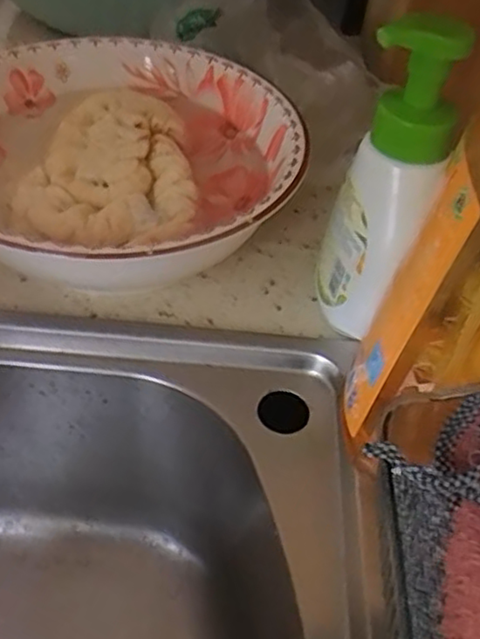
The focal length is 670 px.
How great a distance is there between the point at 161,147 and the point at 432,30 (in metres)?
0.207

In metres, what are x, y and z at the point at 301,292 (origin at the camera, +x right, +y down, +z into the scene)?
(0.043, -0.019, 0.467)

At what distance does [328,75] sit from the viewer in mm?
541

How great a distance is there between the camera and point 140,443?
0.463 metres

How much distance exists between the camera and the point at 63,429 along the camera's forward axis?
463 millimetres

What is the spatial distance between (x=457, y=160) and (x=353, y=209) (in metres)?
0.119

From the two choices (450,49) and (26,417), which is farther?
(26,417)

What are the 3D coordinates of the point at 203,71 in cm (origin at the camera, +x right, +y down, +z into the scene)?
(-2.8, -19.2, 51.4)

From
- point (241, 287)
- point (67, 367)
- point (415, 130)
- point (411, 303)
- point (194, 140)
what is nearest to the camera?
point (411, 303)

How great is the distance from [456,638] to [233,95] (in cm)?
41.0

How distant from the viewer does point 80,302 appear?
1.476ft

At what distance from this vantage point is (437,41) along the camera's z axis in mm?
313

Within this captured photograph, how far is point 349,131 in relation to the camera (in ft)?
1.897

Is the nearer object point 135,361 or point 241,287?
point 135,361

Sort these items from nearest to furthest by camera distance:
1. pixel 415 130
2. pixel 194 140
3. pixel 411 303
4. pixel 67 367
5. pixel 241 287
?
pixel 411 303
pixel 415 130
pixel 67 367
pixel 241 287
pixel 194 140

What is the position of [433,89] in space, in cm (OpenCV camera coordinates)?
(10.1, -12.0, 34.5)

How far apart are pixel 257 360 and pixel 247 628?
190 mm

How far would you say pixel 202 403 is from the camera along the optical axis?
0.411m

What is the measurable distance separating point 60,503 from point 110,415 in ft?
0.372

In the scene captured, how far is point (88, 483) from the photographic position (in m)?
0.503

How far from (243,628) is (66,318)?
0.244 meters

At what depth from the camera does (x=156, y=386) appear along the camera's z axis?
418 mm

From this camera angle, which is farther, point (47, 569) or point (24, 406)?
point (47, 569)
